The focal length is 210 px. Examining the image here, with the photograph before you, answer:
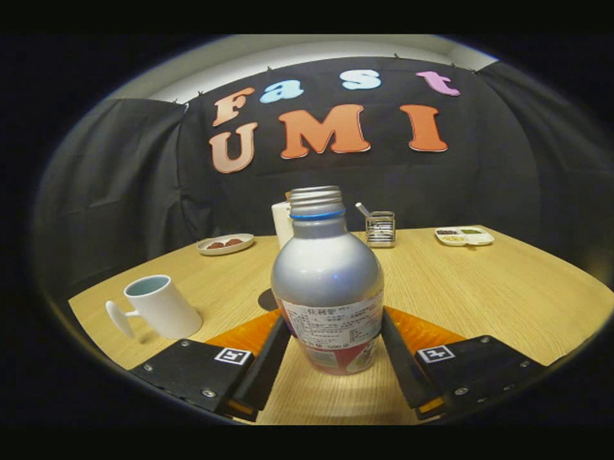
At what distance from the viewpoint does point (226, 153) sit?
923 millimetres

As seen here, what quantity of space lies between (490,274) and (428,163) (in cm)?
61.5

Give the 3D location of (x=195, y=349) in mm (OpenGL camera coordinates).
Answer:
(-55, -62, -72)

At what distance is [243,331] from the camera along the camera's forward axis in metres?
0.107

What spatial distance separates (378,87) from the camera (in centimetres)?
65.8

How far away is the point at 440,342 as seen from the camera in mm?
76

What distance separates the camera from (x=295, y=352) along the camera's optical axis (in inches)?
6.95

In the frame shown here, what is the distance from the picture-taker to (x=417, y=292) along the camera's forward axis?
10.40 inches

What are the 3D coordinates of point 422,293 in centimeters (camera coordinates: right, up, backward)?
(16.6, -10.6, -25.8)

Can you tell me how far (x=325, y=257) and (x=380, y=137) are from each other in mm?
815

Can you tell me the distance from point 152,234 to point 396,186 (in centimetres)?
115.0

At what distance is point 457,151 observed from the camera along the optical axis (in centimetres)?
63.6

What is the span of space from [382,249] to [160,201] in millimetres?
1029

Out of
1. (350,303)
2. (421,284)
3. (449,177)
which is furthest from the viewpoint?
(449,177)

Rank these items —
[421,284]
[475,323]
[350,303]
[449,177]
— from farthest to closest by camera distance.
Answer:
[449,177]
[421,284]
[475,323]
[350,303]

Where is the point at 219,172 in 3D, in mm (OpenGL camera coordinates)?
(-448, 331, -957)

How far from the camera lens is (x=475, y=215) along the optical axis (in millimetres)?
677

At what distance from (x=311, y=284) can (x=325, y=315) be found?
0.021 m

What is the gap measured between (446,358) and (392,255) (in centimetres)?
40.4

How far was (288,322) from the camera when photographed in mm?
118

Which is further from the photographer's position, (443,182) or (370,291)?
(443,182)

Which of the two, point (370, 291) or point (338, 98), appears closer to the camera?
point (370, 291)

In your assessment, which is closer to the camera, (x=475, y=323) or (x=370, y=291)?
(x=370, y=291)
